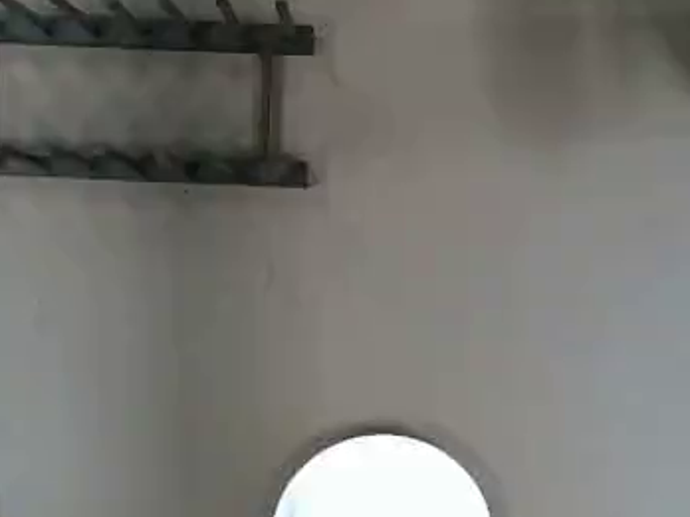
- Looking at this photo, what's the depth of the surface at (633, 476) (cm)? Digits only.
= 63.7
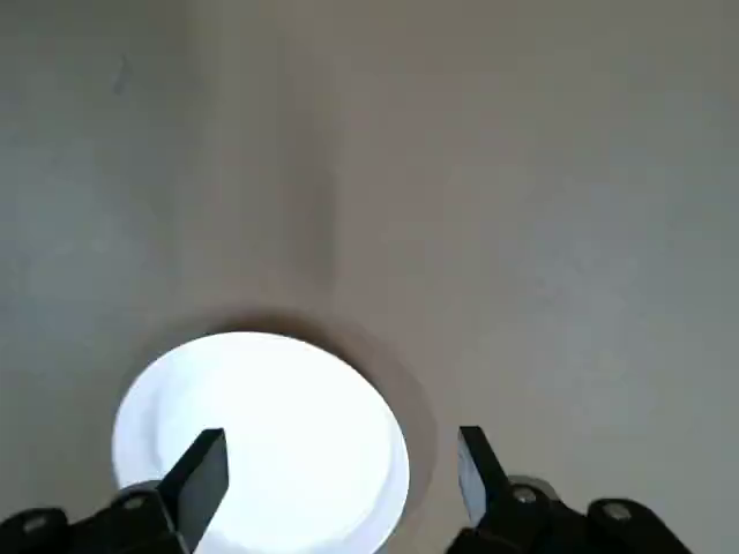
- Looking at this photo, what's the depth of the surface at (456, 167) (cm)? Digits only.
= 24.3
